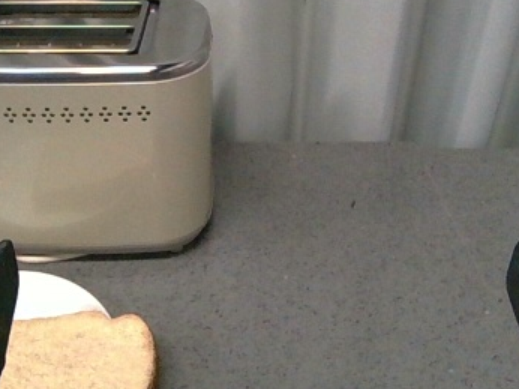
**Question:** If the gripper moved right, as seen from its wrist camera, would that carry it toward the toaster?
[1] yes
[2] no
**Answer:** 2

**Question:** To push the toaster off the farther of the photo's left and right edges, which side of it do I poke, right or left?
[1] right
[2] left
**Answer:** 2

